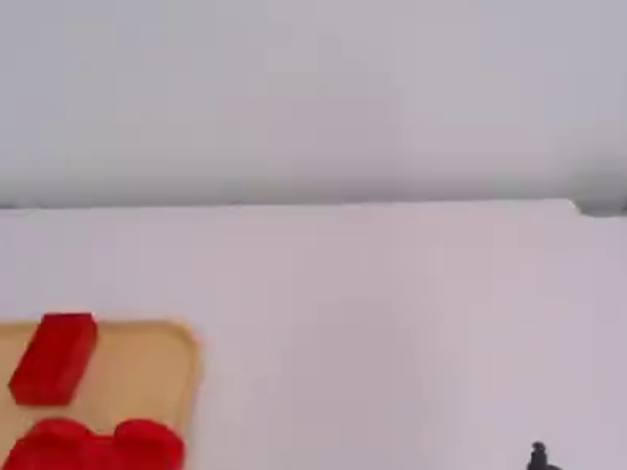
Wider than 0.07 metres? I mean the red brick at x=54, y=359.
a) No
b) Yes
a

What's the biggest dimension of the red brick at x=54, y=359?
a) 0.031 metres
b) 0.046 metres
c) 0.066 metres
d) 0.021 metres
c

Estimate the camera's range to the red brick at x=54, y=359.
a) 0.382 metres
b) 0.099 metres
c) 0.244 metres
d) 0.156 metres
a

